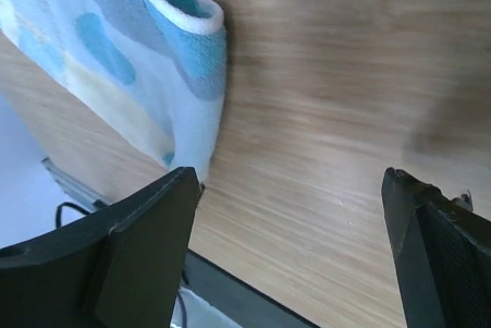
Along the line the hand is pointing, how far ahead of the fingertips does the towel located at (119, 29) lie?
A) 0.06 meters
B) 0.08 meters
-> B
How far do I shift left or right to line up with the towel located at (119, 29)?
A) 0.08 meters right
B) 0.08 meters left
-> B
